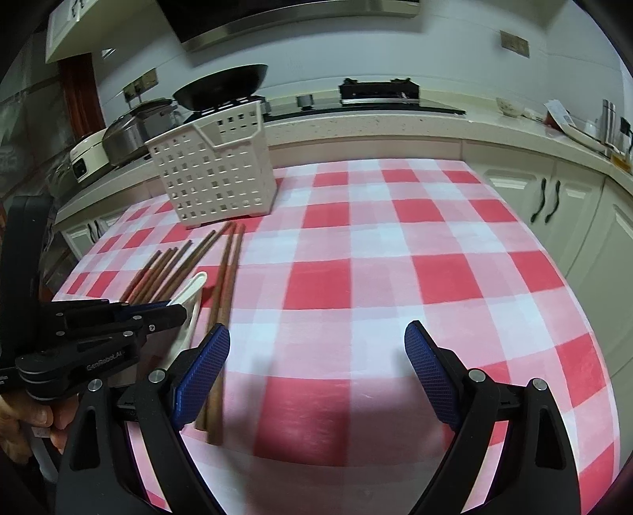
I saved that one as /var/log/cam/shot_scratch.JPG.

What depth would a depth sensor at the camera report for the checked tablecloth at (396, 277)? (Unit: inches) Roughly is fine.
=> ~8 inches
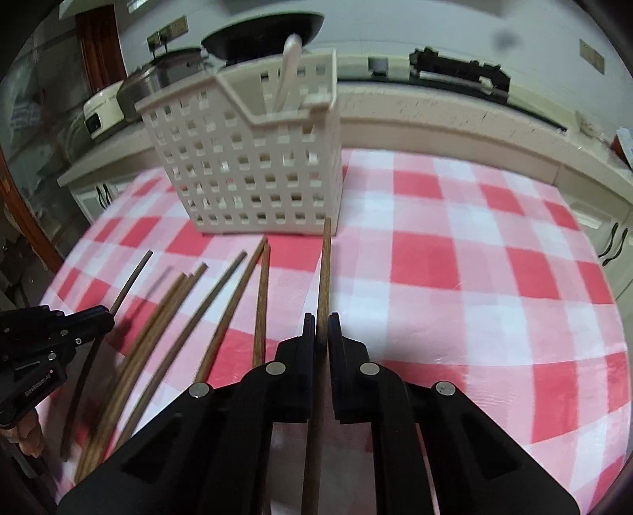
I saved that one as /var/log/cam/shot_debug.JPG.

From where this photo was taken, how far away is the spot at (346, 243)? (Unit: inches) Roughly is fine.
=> ~8 inches
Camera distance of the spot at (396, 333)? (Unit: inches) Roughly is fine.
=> ~6 inches
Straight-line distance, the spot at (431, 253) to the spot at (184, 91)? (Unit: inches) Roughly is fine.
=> ~9 inches
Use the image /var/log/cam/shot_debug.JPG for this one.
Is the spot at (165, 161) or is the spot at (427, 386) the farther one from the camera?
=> The spot at (165, 161)
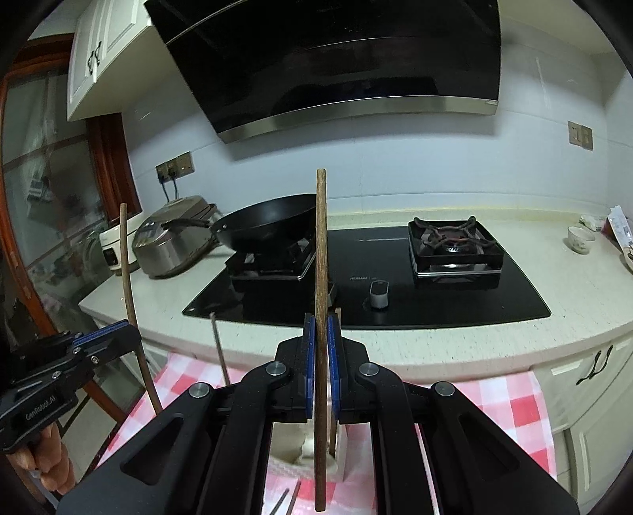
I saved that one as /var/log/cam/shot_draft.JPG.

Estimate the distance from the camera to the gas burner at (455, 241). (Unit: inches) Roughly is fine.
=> ~19 inches
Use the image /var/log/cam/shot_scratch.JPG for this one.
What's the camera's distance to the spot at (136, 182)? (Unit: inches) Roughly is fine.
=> ~18 inches
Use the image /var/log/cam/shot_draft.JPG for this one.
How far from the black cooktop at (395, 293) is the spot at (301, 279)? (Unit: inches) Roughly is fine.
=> ~9 inches
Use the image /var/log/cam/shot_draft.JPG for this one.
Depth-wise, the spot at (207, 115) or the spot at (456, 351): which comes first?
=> The spot at (456, 351)
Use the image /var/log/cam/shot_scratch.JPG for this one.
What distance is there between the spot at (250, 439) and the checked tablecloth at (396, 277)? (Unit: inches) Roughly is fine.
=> ~7 inches
